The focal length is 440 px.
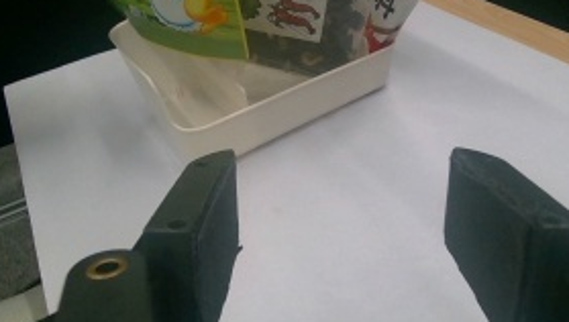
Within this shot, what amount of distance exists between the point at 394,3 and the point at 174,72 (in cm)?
22.2

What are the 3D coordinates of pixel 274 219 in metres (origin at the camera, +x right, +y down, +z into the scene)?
(-0.007, 0.043, 0.331)

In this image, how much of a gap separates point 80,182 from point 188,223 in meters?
0.351

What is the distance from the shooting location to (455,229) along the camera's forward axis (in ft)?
0.304

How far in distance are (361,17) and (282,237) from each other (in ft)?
0.621

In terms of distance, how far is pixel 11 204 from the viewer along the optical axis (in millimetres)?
1384

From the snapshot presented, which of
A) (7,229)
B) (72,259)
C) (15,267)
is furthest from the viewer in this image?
(7,229)

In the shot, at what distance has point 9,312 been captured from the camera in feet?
1.273

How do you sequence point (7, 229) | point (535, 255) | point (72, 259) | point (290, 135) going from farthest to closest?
point (7, 229) → point (290, 135) → point (72, 259) → point (535, 255)

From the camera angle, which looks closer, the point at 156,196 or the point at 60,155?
the point at 156,196

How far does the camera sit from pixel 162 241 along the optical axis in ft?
0.233

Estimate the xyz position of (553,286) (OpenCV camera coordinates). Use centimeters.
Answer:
(4.3, 2.0, 6.9)

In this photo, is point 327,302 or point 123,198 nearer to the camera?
point 327,302

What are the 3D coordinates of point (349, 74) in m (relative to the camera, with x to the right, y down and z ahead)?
(0.058, -0.077, 0.390)

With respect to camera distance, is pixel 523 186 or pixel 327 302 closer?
pixel 523 186

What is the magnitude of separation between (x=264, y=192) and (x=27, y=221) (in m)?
1.232

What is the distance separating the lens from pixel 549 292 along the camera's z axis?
0.069 meters

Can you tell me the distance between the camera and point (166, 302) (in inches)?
2.87

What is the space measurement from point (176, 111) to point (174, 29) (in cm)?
14.2

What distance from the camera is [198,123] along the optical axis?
423 mm

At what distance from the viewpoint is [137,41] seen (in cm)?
41.0

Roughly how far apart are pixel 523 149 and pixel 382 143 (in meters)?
0.114

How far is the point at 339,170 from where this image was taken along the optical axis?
1.184ft
